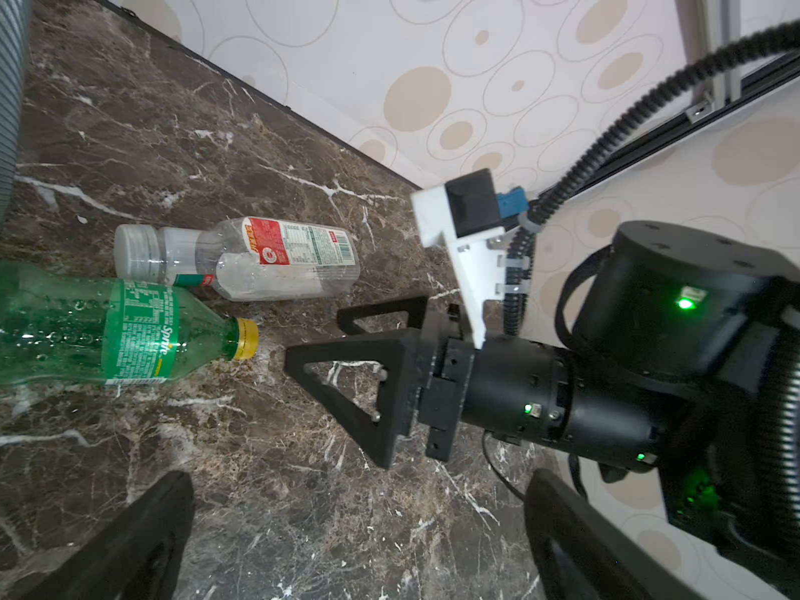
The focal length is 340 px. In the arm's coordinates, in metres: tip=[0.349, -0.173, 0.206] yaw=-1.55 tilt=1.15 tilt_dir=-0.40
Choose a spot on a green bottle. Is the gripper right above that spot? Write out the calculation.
Green bottle: pixel (52, 324)
Going straight down, the gripper lands at: (158, 500)
Error right in the picture ≈ -0.085 m
Error up in the picture ≈ 0.073 m
Picture right, in the arm's axes = (cos(yaw), sin(yaw)) = (cos(-1.55), sin(-1.55)) = (0.021, -1.000)
Picture up, in the arm's axes = (-sin(yaw), cos(yaw)) = (1.000, 0.021)
Move = error right × picture right + error up × picture up = -0.085 × (0.021, -1.000) + 0.073 × (1.000, 0.021) = (0.071, 0.087) m
Target = tip + move = (0.349, -0.173) + (0.071, 0.087) = (0.420, -0.086) m
Distance to move = √(0.071² + 0.087²) = 0.112 m
Lined up (within 0.02 m)? 0.112 ≥ 0.02, so no
